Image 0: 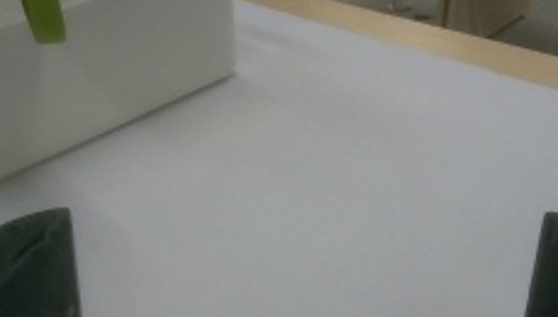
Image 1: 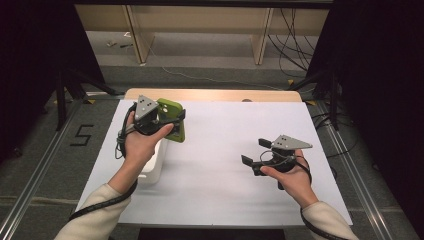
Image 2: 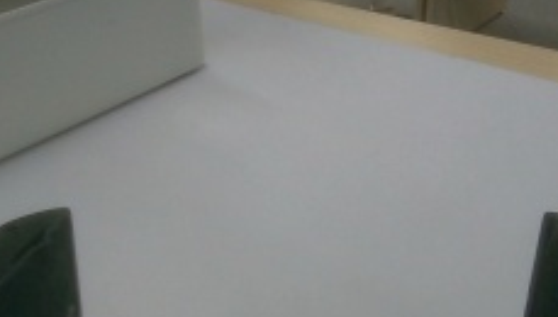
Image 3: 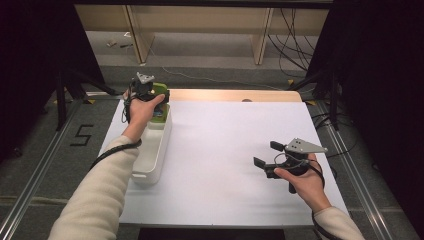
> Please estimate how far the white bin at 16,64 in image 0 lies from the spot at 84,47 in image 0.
43 millimeters
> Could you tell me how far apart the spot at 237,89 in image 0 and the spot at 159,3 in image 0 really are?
91 millimeters
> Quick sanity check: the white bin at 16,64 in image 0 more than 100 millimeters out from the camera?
yes
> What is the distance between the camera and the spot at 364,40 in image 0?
474 millimeters
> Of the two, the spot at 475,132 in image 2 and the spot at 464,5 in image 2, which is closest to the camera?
the spot at 475,132 in image 2
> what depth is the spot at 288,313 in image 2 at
238 millimeters
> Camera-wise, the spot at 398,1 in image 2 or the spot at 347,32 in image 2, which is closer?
the spot at 347,32 in image 2
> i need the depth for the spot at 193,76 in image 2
443 millimeters
